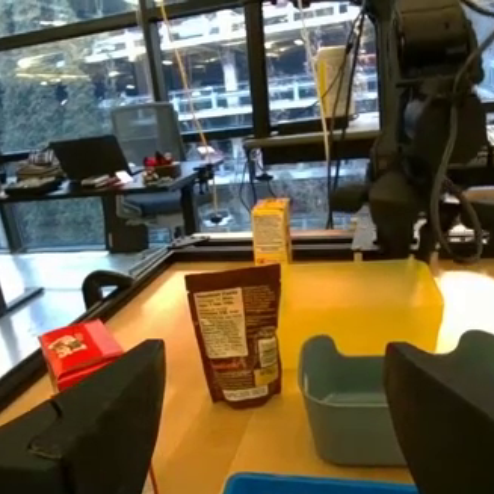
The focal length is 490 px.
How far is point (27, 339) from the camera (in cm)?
264.5
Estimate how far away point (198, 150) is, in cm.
337.7
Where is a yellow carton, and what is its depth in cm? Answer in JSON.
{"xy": [272, 210], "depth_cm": 59.5}
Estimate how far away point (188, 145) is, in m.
3.432
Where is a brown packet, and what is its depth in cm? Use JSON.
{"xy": [234, 295], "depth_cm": 40.3}
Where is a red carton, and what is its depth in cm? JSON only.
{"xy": [80, 346], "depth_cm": 30.1}
